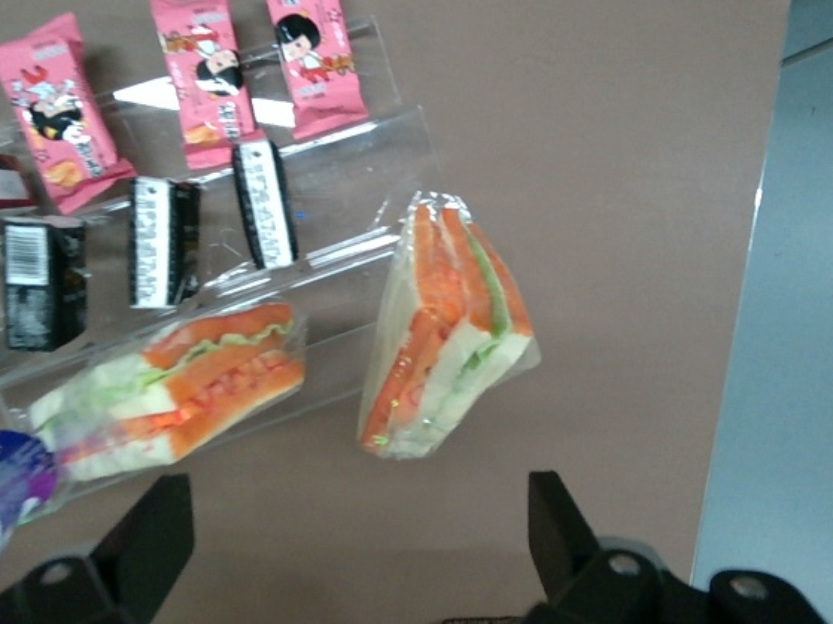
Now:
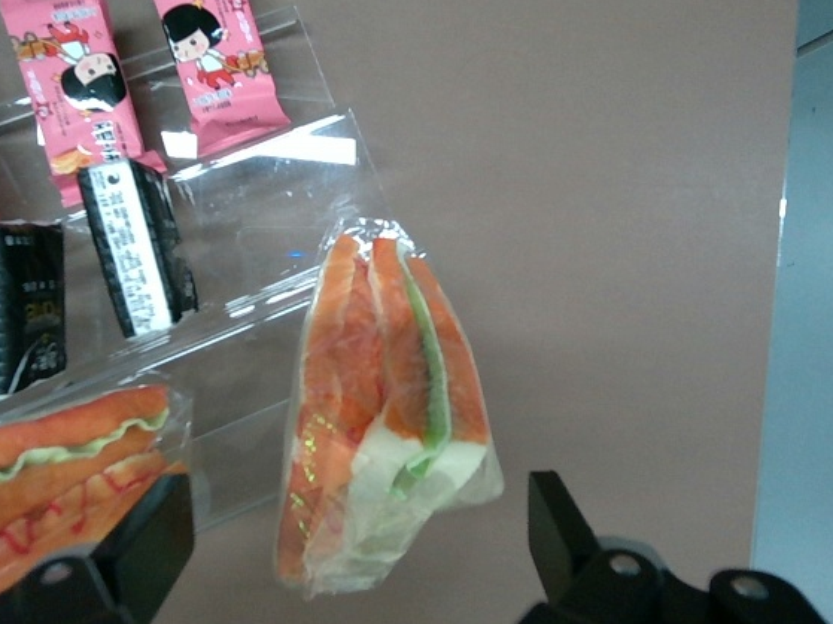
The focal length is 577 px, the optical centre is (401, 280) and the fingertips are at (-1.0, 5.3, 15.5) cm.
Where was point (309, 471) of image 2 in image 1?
[408, 357]
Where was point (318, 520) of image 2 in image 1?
[405, 395]
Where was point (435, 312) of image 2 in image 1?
[492, 259]
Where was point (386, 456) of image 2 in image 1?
[465, 344]
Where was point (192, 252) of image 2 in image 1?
[296, 210]
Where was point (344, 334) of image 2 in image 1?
[435, 270]
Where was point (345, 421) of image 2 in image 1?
[443, 320]
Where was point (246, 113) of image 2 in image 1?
[335, 103]
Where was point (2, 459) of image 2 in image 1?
[213, 336]
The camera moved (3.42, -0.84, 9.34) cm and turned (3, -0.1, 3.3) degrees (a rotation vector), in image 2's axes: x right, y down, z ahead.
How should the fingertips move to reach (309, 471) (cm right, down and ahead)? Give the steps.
Match in image 1: (408, 357)
Lens distortion: small
With the camera's turn undone = (408, 357) rotated by (-3, 0.1, -3.3) degrees = (414, 387)
Parallax in x = 414 - 309 = 105 px
Pixels from centre = 414 - 401 = 13 px
Depth = (focal length * move right - pixels from centre * move ahead) / parallax = (577 * 3.42 - 13 * 9.34) / 105 = (1973.34 - 121.42) / 105 = 1851.92 / 105 = 17.6 cm
Right of the camera = (x - centre x) * depth / focal length = (309 - 401) * 17.6 / 577 = -2.8 cm
Down from the camera = (y - centre y) * depth / focal length = (471 - 280) * 17.6 / 577 = 5.8 cm
Offset = (right, down, depth) - fingertips = (-2.8, 5.8, 17.6) - (-1.0, 5.3, 15.5) = (-1.8, 0.5, 2.1) cm
If I closed now, would that point be between the fingertips? no
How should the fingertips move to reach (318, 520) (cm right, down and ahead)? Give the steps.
Match in image 1: (405, 395)
Lens distortion: small
With the camera's turn undone = (405, 395) rotated by (-3, 0.1, -3.3) degrees = (414, 426)
Parallax in x = 414 - 318 = 96 px
Pixels from centre = 414 - 401 = 13 px
Depth = (focal length * move right - pixels from centre * move ahead) / parallax = (577 * 3.42 - 13 * 9.34) / 96 = (1973.34 - 121.42) / 96 = 1851.92 / 96 = 19.3 cm
Right of the camera = (x - centre x) * depth / focal length = (318 - 401) * 19.3 / 577 = -2.8 cm
Down from the camera = (y - centre y) * depth / focal length = (520 - 280) * 19.3 / 577 = 8.0 cm
Offset = (right, down, depth) - fingertips = (-2.8, 8.0, 19.3) - (-1.0, 5.3, 15.5) = (-1.8, 2.7, 3.8) cm
If I closed now, would that point be between the fingertips? no
